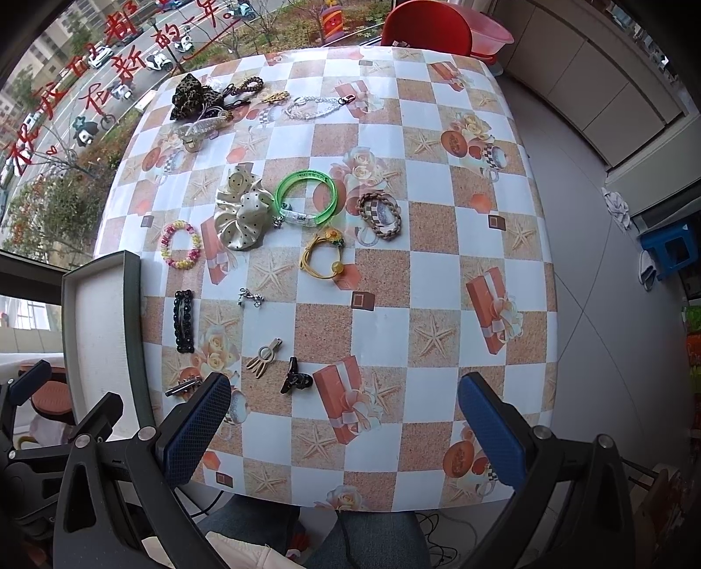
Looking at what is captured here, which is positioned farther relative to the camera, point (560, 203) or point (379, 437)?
point (560, 203)

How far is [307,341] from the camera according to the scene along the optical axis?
297mm

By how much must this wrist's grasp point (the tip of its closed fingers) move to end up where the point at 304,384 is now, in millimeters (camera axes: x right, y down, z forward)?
(-43, 55, 147)

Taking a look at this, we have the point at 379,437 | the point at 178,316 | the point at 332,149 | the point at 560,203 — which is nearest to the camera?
the point at 379,437

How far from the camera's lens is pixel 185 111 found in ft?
1.072

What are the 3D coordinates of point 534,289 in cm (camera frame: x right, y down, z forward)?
(24.6, -1.3, 28.4)

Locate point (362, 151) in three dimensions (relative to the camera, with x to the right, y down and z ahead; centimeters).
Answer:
(2.6, -20.0, 32.5)

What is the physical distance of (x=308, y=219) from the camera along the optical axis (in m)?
0.297

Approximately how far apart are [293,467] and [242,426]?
7.9cm

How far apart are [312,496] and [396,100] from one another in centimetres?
58.1

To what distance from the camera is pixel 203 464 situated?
27.9 cm

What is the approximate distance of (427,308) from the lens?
295mm

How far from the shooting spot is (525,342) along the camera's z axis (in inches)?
10.92

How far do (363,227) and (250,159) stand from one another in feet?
0.641

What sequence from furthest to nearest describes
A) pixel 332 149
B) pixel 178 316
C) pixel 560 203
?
1. pixel 560 203
2. pixel 332 149
3. pixel 178 316

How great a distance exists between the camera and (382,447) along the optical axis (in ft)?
0.907

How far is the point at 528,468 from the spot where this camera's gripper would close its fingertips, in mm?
94

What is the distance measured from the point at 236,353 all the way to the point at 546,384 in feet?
1.301

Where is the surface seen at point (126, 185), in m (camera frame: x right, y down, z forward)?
(-0.394, -0.206, 0.337)

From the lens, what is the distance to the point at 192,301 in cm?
30.8

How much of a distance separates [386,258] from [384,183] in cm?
10.1

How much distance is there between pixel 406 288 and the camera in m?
0.299

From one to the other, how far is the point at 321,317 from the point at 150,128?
0.519 metres

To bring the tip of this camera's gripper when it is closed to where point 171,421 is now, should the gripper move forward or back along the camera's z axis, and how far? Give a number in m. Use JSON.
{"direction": "back", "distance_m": 0.056}

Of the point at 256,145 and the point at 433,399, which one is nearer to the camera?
the point at 433,399

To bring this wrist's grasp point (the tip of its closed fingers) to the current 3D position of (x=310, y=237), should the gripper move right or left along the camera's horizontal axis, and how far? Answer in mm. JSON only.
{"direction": "left", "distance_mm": 40}

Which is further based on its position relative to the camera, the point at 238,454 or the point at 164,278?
the point at 164,278
